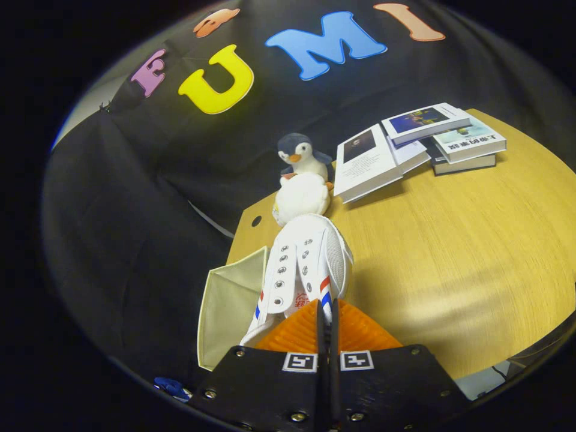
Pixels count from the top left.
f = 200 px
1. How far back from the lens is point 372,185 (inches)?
15.8 inches.
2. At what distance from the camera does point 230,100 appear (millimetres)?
621 millimetres.
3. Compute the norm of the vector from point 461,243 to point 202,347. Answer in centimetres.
52.4 centimetres.
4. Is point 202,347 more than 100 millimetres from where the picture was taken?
Yes.
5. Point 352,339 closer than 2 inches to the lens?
No.
